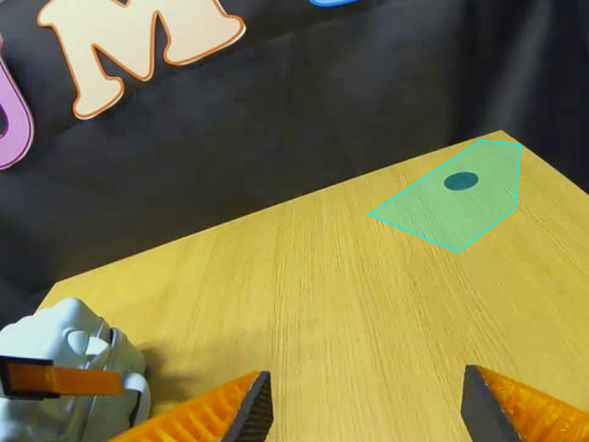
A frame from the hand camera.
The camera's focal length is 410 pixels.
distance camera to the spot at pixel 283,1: 61.2 cm
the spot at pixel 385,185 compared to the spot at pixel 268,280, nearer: The spot at pixel 268,280
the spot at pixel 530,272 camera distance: 38.0 cm
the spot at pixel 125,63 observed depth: 66.3 cm
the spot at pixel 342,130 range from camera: 74.0 cm
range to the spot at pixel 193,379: 46.9 cm
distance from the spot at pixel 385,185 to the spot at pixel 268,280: 28.6 cm
